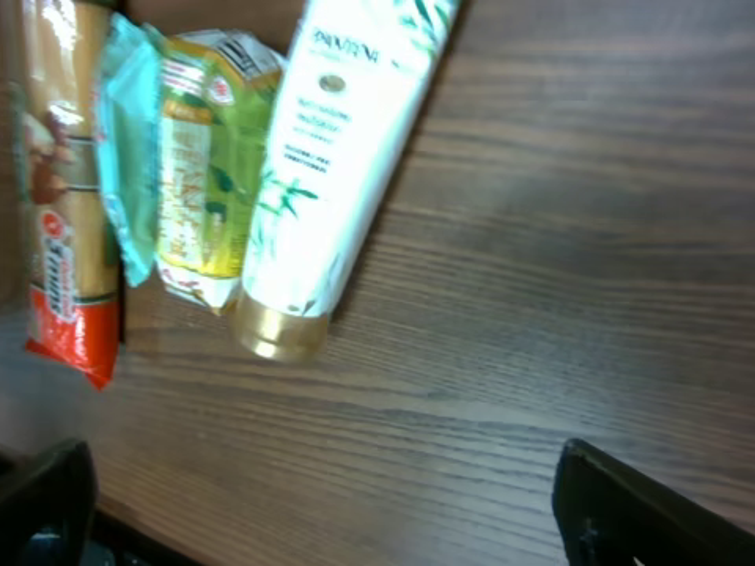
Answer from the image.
(1) The green tea packet at (129,95) is the target. How far do I shift sideways and vertically to align? Round it.
Solution: 0.10 meters to the left, then 0.05 meters up
(2) Which horizontal and vertical shift centers the end effector on the tube at (367,41)? Round it.
Solution: 0.02 meters to the right, then 0.07 meters up
(3) What distance along the pointing axis separates the jaws from the green tea packet at (129,95)? Round it.
Solution: about 0.20 meters
